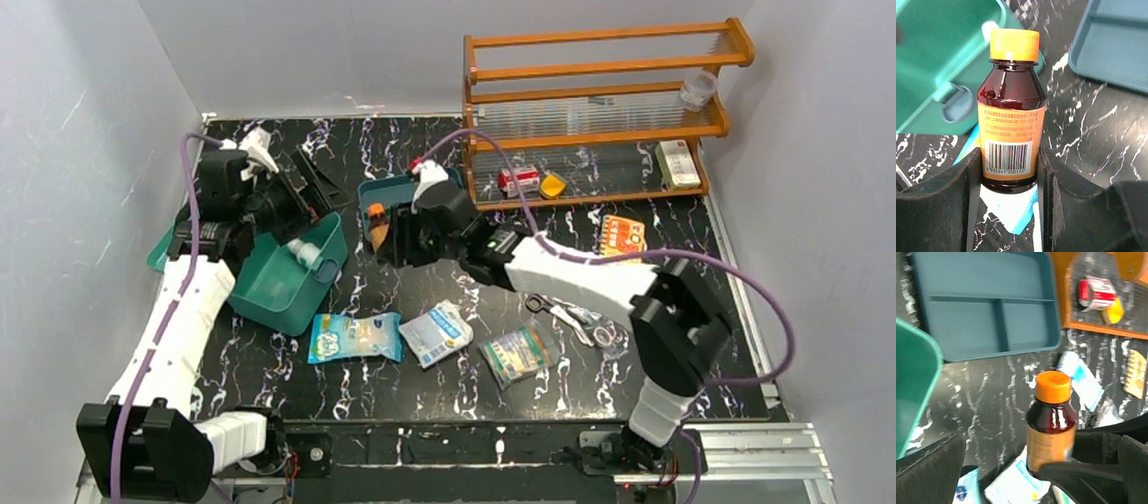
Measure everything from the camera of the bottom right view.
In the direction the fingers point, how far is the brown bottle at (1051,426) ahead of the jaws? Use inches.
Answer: Roughly 1.7 inches.
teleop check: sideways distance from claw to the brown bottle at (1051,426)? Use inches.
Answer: Right: 0.3 inches.
